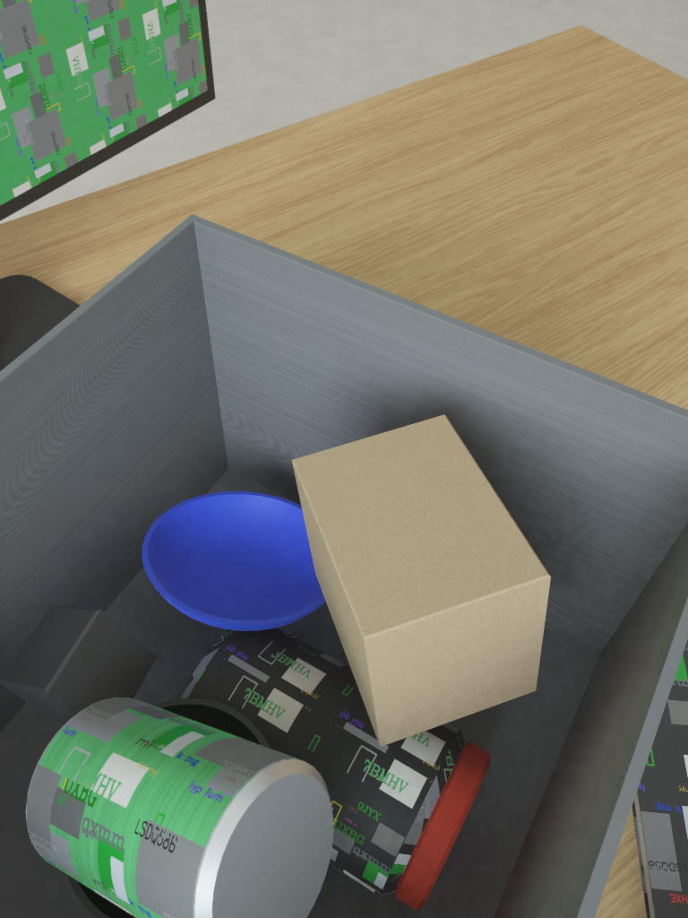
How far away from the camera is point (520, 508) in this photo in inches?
17.63

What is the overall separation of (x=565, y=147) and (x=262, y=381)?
0.59m

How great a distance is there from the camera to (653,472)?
1.239 feet

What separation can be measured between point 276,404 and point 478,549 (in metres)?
0.22

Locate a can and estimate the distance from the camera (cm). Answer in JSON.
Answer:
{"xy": [179, 816], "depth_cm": 27.9}

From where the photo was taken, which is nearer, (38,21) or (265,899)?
(265,899)

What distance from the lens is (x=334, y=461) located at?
36.2 cm

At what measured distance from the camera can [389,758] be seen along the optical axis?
1.233 ft

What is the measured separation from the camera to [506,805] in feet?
1.48

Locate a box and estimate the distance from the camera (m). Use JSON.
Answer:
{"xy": [423, 576], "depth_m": 0.310}

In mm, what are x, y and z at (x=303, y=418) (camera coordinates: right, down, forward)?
(-26, -26, 498)

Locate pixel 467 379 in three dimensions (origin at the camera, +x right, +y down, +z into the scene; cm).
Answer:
(6.2, -4.0, 39.9)

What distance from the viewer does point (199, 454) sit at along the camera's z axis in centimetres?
54.3

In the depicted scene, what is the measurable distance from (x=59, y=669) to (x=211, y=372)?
0.22m

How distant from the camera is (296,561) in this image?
18.40 inches

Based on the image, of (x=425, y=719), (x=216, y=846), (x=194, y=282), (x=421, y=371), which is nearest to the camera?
(x=216, y=846)

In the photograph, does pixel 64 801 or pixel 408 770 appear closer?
pixel 64 801

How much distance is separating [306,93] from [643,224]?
5.458 feet

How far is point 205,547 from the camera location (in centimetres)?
46.7
